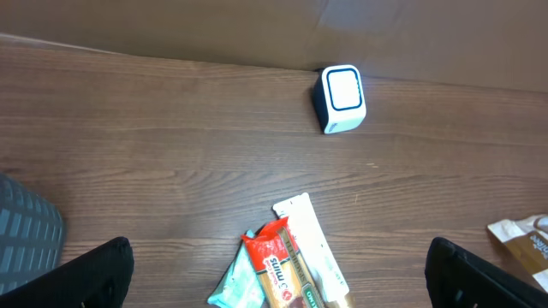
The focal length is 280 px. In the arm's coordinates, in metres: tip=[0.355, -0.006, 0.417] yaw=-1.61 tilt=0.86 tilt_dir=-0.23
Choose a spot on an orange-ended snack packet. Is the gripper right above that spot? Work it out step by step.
Orange-ended snack packet: at (284, 277)
Going straight down, the gripper lands at: (220, 263)
Offset right in the image ≈ 0.103 m
Offset up in the image ≈ -0.021 m
Image right, in the arm's axes = (cos(yaw), sin(yaw)) = (cos(-1.61), sin(-1.61)) = (-0.039, -0.999)
Image up, in the arm's axes = (-sin(yaw), cos(yaw)) = (0.999, -0.039)
Move = offset right × image right + offset up × image up = 0.103 × (-0.039, -0.999) + (-0.021) × (0.999, -0.039) = (-0.025, -0.102) m
New position = tip + move = (0.355, -0.006) + (-0.025, -0.102) = (0.330, -0.108) m
Length of the move = √((-0.025)² + (-0.102)²) = 0.105 m
Lined up (within 0.02 m)? 0.105 ≥ 0.02, so no
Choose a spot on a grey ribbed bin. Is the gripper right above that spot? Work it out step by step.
Grey ribbed bin: at (31, 221)
Going straight down, the gripper lands at: (220, 263)
Offset right in the image ≈ -0.247 m
Offset up in the image ≈ 0.046 m
Image right, in the arm's axes = (cos(yaw), sin(yaw)) = (cos(-1.61), sin(-1.61)) = (-0.039, -0.999)
Image up, in the arm's axes = (-sin(yaw), cos(yaw)) = (0.999, -0.039)
Move = offset right × image right + offset up × image up = -0.247 × (-0.039, -0.999) + 0.046 × (0.999, -0.039) = (0.056, 0.245) m
New position = tip + move = (0.355, -0.006) + (0.056, 0.245) = (0.411, 0.239) m
Length of the move = √(0.056² + 0.245²) = 0.251 m
Lined up (within 0.02 m)? 0.251 ≥ 0.02, so no
